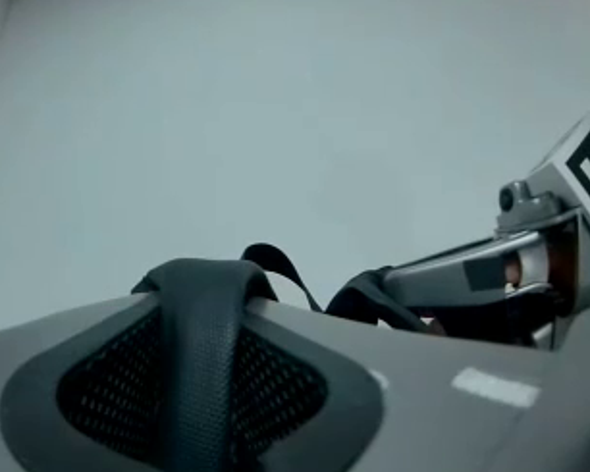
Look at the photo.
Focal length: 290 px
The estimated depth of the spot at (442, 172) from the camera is 41.8 inches.
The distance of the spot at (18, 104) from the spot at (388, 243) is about 70.4 inches.
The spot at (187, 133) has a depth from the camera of 39.0 inches.
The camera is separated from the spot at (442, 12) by 43.9 inches.
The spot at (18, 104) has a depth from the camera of 35.7 inches.
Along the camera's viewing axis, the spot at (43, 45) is 36.5 inches out.
